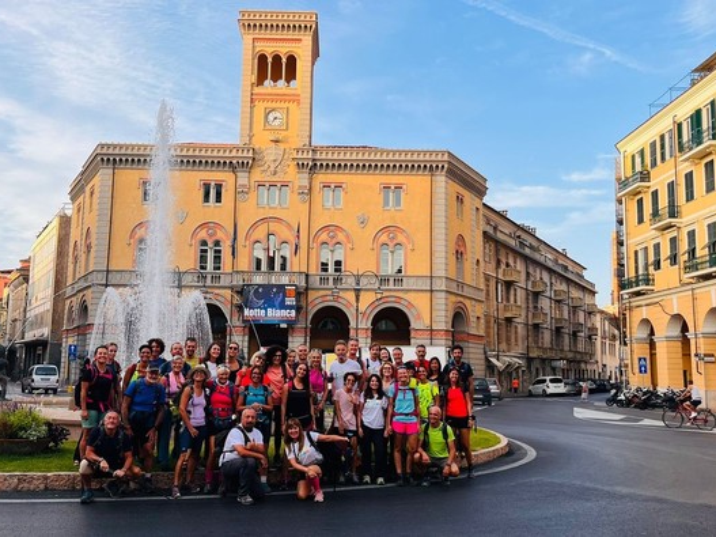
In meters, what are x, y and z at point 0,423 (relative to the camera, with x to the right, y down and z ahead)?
(-5.88, 2.55, 11.34)

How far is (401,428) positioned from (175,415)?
3.61 m

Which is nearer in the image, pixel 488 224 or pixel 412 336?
pixel 412 336

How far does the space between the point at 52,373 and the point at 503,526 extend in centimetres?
3541

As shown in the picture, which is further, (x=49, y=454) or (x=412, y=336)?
(x=412, y=336)

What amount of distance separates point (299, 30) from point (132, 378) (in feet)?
141

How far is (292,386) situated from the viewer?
10.7 m

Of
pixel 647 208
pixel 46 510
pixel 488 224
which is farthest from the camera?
pixel 488 224

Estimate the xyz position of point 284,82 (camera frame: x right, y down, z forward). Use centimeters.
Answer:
(-518, -1312, 4934)

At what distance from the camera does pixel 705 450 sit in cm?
1609

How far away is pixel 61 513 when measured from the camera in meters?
8.54

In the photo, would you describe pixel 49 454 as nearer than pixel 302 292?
Yes

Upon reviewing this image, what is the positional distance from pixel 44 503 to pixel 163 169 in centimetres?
2049

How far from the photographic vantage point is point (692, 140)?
35561 millimetres

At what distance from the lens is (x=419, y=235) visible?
1827 inches

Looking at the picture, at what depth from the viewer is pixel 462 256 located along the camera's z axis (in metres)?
49.1

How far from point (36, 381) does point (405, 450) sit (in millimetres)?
31843

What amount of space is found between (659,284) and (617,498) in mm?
31347

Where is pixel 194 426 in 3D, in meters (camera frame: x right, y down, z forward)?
(-2.37, 2.29, 10.14)

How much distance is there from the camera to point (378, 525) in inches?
324

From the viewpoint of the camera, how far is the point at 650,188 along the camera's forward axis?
4012cm

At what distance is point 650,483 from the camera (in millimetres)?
11380

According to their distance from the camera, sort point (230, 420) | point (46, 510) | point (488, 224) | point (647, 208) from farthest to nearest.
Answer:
point (488, 224), point (647, 208), point (230, 420), point (46, 510)
